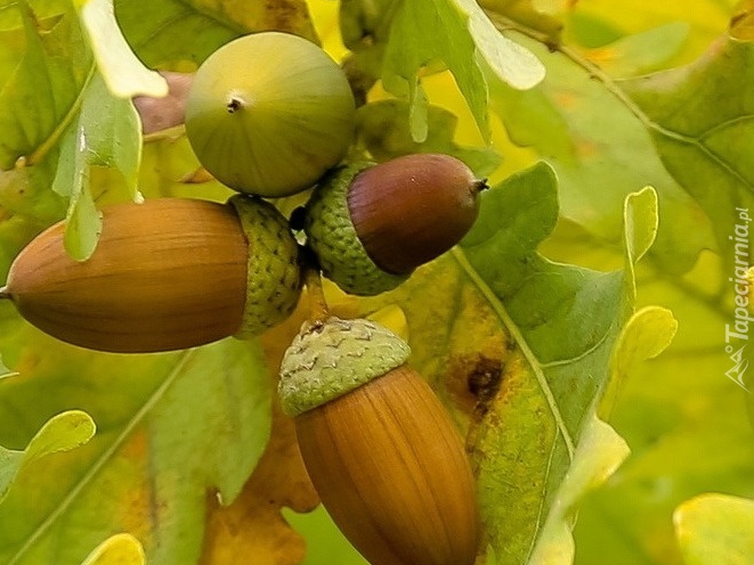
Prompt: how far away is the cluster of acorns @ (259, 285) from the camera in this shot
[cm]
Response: ~28.9 centimeters.

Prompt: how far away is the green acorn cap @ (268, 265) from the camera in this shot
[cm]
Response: ~28.9 centimeters.

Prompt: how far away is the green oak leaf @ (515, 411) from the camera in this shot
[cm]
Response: ~28.9 centimeters.

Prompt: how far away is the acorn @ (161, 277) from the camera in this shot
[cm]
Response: ~27.9 centimeters.

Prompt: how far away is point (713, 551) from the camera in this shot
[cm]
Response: ~26.2 centimeters.

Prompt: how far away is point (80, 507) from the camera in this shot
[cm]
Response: ~32.3 centimeters.

